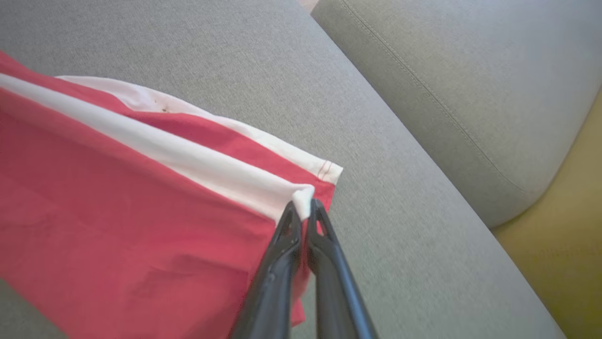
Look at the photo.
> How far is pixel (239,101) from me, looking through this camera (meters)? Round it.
Roughly 0.24 m
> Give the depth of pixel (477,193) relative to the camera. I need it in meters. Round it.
Roughly 0.40 m
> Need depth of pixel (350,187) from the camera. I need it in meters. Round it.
Roughly 0.24 m
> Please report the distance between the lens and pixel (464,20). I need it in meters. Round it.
Roughly 0.45 m
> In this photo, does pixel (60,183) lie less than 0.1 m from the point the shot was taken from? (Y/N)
N
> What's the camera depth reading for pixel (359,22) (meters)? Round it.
Roughly 0.42 m
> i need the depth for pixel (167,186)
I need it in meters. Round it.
Roughly 0.17 m
